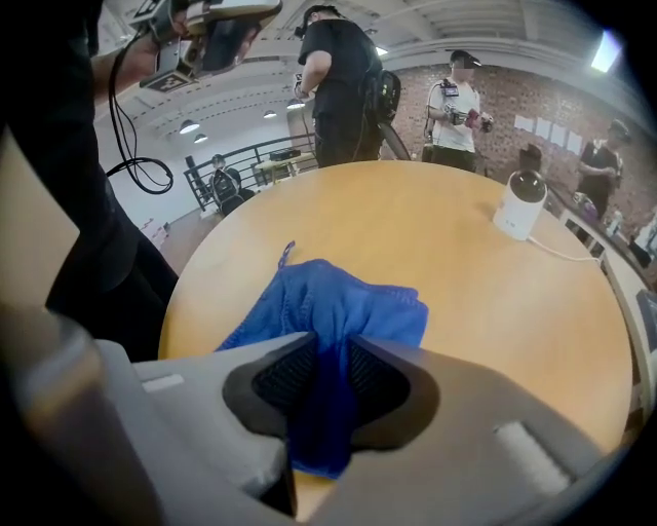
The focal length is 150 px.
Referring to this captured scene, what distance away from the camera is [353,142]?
710mm

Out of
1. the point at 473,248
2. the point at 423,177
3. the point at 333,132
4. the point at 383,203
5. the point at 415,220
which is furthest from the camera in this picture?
the point at 333,132

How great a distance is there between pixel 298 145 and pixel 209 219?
2.438 m

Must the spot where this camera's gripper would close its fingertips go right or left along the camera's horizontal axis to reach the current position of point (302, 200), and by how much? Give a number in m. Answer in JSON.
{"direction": "left", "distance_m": 0.061}

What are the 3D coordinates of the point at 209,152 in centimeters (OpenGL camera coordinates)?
(-301.5, 267.2, -276.3)

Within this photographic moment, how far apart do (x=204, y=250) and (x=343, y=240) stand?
26.7cm

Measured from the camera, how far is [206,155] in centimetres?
276.2

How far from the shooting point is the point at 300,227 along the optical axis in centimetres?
25.7

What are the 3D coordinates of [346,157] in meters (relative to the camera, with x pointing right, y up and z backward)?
(0.082, 0.574, -0.769)

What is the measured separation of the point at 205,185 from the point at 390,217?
10.978 ft

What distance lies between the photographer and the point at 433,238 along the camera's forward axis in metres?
0.199

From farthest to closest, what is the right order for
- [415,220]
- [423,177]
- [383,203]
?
1. [423,177]
2. [383,203]
3. [415,220]

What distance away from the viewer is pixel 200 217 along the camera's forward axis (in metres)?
2.279

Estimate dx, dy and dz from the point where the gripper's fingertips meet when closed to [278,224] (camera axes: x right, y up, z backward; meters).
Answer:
(-0.092, 0.120, -0.168)

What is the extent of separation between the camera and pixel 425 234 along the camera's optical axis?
20.7 cm

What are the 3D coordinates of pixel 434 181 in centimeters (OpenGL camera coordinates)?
(29.7, 22.8, -36.8)

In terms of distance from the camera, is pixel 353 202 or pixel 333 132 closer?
pixel 353 202

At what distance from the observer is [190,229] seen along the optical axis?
6.578 feet

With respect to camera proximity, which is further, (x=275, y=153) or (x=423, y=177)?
(x=275, y=153)

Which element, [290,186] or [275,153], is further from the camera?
[275,153]

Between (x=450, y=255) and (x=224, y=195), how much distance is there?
7.061 ft

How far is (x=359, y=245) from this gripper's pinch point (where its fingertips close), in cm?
13.3

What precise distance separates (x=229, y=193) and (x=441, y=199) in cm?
208.8

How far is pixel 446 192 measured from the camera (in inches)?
12.12

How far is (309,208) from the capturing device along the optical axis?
30.6 centimetres

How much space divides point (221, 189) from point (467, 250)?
2.205 metres
